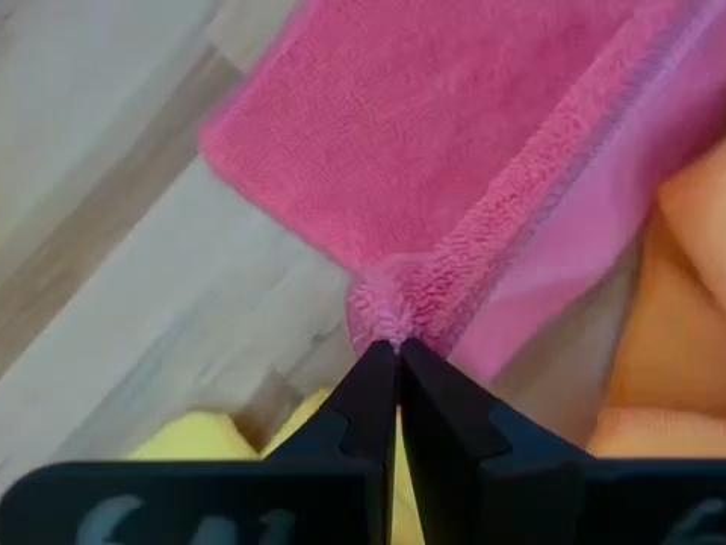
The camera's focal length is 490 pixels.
Calculate the distance from point (274, 298) to point (27, 377).
A: 130 millimeters B: 90 millimeters
A: 130 millimeters
Range to point (390, 138)?
A: 209 millimeters B: 409 millimeters
A: 209 millimeters
How much distance lies between point (666, 430) and point (652, 365), point to point?
A: 43 millimeters B: 68 millimeters C: 27 millimeters
C: 27 millimeters
Estimate how far from the lens point (652, 365) is.
A: 201 millimeters B: 380 millimeters C: 106 millimeters D: 721 millimeters
A: 201 millimeters
